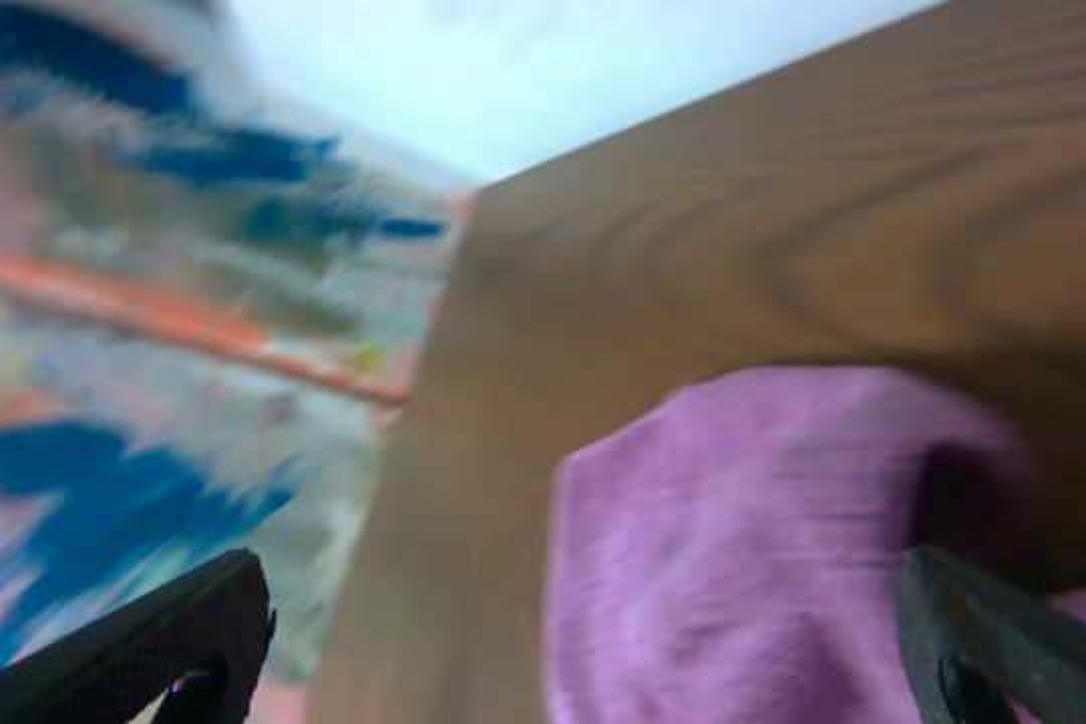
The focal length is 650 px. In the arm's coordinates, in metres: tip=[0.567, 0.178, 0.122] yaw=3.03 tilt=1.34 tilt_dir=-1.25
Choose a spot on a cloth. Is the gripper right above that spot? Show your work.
Cloth: pixel (729, 461)
Spot straight below the gripper: (1079, 691)
Offset right in the image ≈ -0.082 m
Offset up in the image ≈ 0.092 m
Image right, in the arm's axes = (cos(yaw), sin(yaw)) = (cos(3.03), sin(3.03)) = (-0.994, 0.111)
Image up, in the arm's axes = (-sin(yaw), cos(yaw)) = (-0.111, -0.994)
Move = offset right * image right + offset up * image up = -0.082 * (-0.994, 0.111) + 0.092 * (-0.111, -0.994) = (0.071, -0.101) m
Target = tip + move = (0.567, 0.178) + (0.071, -0.101) = (0.638, 0.077) m
Distance to move = sqrt(0.071^2 + (-0.101)^2) = 0.123 m
Lined up (within 0.02 m)? 0.123 >= 0.02, so no
